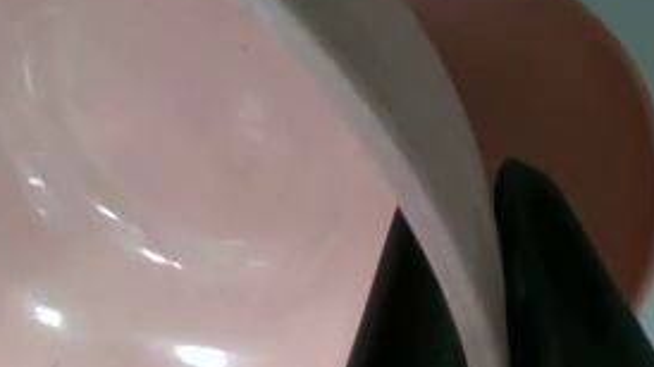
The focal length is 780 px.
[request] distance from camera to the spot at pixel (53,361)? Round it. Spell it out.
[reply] Sixteen centimetres.
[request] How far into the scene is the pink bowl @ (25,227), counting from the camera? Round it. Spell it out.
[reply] Sixteen centimetres.
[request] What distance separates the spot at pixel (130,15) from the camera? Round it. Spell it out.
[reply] Fourteen centimetres.
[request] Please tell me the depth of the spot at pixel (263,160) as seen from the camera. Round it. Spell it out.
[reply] Fifteen centimetres.
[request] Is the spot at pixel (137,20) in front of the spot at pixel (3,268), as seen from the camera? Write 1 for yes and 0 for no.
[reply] 1
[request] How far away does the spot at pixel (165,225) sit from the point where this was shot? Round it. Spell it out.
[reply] Sixteen centimetres.
